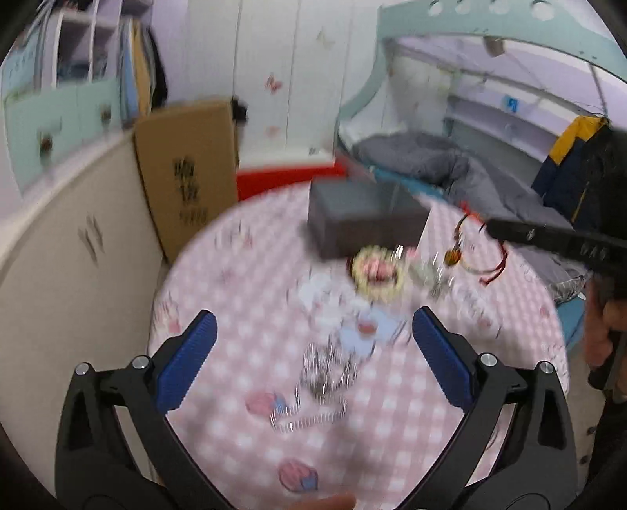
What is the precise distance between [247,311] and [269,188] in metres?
1.34

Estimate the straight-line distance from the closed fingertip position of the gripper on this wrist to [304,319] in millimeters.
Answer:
106

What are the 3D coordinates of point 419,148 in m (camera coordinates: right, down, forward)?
(0.702, -0.627, 1.440)

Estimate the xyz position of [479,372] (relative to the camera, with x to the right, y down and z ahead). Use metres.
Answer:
(0.055, 0.043, 0.058)

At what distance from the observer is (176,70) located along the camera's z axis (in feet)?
3.41

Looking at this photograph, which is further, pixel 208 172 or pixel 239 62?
pixel 239 62

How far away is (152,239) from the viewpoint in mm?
1012

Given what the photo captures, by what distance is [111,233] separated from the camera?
614mm

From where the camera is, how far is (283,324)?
22.2 cm

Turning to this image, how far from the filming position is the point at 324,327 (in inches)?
8.75

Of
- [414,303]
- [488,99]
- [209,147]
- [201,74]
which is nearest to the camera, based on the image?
[414,303]

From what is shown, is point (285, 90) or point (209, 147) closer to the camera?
point (209, 147)

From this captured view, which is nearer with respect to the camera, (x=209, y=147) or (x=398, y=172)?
(x=209, y=147)

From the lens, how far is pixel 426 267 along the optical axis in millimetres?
298

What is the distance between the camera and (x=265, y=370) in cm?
18.1

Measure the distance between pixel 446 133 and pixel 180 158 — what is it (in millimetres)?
2331

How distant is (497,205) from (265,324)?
99.5 cm

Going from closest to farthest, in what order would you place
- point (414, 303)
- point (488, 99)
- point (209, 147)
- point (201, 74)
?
point (414, 303) < point (209, 147) < point (201, 74) < point (488, 99)

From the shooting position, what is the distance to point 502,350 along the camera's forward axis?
191 millimetres

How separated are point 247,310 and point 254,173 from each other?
129.7 cm

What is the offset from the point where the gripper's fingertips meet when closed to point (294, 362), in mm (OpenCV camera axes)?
(-18, 69, 60)

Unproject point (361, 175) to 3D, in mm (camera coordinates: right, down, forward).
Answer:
(296, -423, 1493)

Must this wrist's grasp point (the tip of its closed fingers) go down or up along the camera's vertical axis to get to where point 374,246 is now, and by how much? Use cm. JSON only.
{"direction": "up", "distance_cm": 2.9}

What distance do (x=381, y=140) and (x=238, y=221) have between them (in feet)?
4.90

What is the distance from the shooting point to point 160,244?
1124 mm

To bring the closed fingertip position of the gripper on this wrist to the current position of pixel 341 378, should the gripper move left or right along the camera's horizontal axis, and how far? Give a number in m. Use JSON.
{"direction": "right", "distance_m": 0.022}

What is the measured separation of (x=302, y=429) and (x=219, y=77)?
5.800 feet
